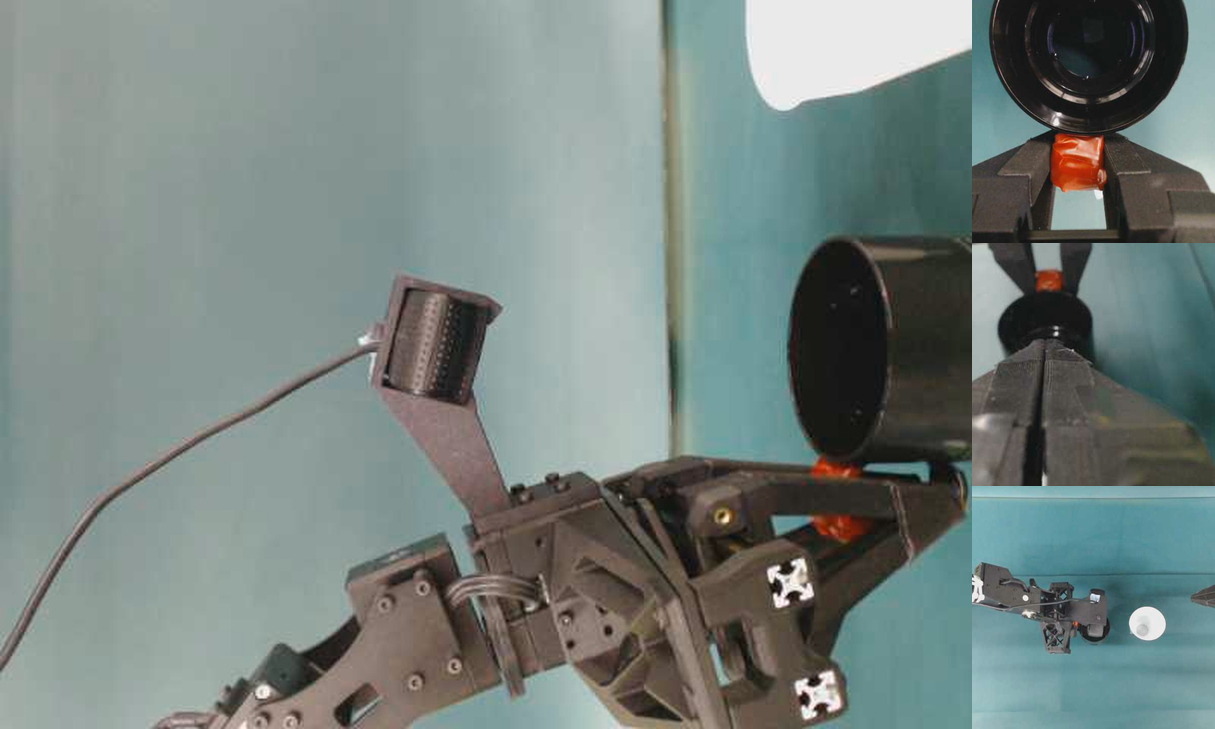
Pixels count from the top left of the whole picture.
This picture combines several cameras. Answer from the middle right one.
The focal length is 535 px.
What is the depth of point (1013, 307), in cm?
41.2
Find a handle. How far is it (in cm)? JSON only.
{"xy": [1048, 281], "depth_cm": 42.5}
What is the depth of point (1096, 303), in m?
0.502
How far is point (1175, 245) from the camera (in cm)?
54.7
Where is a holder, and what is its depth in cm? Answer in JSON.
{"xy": [1045, 321], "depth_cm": 43.4}
